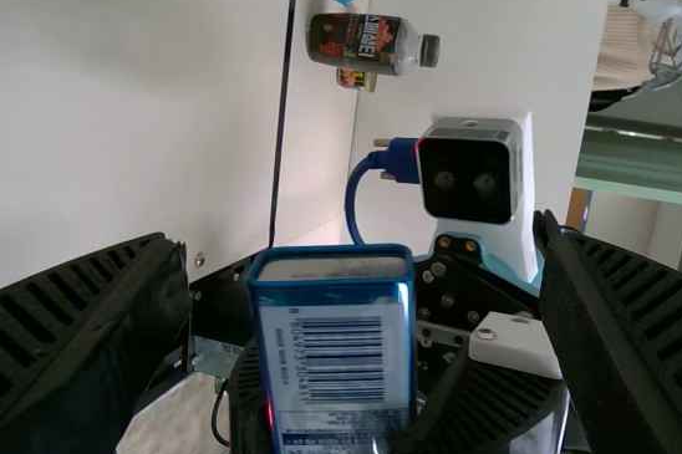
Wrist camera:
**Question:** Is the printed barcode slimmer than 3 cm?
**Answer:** Yes

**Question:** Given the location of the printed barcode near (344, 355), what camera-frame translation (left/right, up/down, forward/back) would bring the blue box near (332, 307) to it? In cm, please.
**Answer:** Right: 0.2 cm / down: 1.2 cm / forward: 0.5 cm

